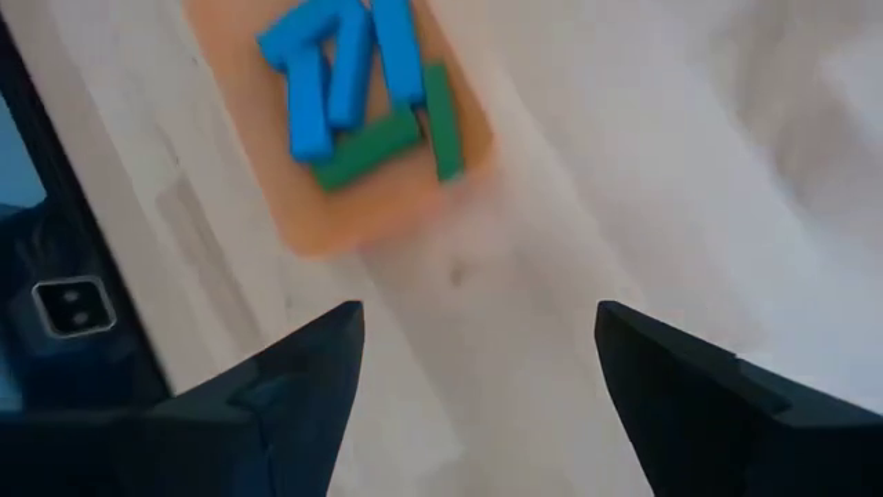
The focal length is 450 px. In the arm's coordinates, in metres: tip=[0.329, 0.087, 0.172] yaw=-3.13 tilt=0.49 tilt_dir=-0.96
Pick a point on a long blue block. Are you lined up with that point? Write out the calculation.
Long blue block: pixel (396, 36)
Going straight down, the gripper lands at: (539, 287)
Offset right in the image ≈ -0.083 m
Offset up in the image ≈ 0.157 m
Image right, in the arm's axes = (cos(yaw), sin(yaw)) = (cos(-3.13), sin(-3.13)) = (-1.000, -0.012)
Image up, in the arm's axes = (-sin(yaw), cos(yaw)) = (0.012, -1.000)
Move = offset right · image right + offset up · image up = -0.083 · (-1.000, -0.012) + 0.157 · (0.012, -1.000) = (0.085, -0.156) m
Target = tip + move = (0.329, 0.087) + (0.085, -0.156) = (0.414, -0.069) m
Distance to move = √(0.085² + (-0.156)²) = 0.178 m
Lined up (within 0.02 m)? 0.178 ≥ 0.02, so no
